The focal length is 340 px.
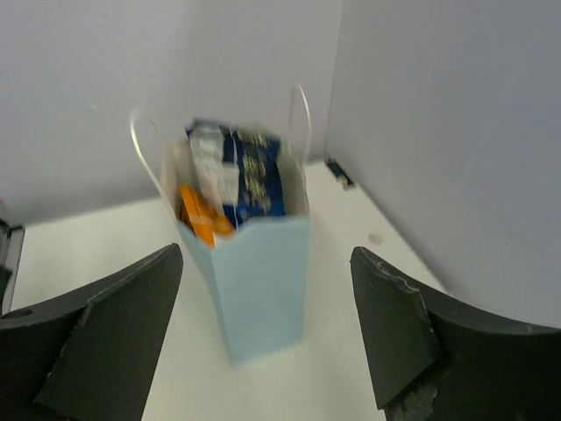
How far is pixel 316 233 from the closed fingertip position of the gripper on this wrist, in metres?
0.548

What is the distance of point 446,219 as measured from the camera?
57.6cm

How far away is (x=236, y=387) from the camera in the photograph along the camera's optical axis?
47.9cm

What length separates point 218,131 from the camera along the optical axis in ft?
1.384

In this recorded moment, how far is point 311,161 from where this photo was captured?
0.913 metres

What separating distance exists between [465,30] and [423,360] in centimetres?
52.2

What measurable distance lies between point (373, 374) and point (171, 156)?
0.385 metres

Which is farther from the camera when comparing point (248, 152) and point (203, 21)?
point (203, 21)

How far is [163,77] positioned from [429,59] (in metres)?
0.462

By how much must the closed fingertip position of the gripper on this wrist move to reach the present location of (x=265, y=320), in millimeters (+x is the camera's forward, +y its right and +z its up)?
(291, -14, -118)

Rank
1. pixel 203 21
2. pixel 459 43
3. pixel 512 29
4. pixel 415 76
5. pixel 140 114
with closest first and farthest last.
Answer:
pixel 512 29 → pixel 459 43 → pixel 415 76 → pixel 203 21 → pixel 140 114

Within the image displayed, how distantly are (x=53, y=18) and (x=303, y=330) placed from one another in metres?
0.617

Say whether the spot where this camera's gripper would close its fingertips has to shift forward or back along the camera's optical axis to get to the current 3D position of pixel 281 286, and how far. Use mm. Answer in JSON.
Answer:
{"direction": "forward", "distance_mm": 257}

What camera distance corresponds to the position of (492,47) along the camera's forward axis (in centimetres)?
42.8

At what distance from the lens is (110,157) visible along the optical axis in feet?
2.298

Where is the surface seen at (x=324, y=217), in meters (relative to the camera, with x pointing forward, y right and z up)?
(0.725, 0.093, -0.003)

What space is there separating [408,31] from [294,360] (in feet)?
1.796

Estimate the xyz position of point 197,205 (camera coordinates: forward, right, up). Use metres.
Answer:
(0.410, -0.099, 0.012)

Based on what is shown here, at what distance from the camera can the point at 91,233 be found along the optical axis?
0.678 m

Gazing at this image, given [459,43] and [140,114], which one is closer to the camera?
[459,43]

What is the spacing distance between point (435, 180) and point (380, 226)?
164 mm

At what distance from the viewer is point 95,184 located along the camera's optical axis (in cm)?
72.9

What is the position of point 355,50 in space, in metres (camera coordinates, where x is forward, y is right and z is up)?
(0.677, 0.148, 0.328)

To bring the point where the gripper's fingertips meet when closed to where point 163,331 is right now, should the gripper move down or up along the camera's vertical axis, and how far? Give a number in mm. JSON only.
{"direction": "down", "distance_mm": 26}

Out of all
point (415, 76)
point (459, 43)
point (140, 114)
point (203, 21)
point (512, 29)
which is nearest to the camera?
point (512, 29)

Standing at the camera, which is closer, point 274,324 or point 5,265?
point 274,324

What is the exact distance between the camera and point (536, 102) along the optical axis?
39.5cm
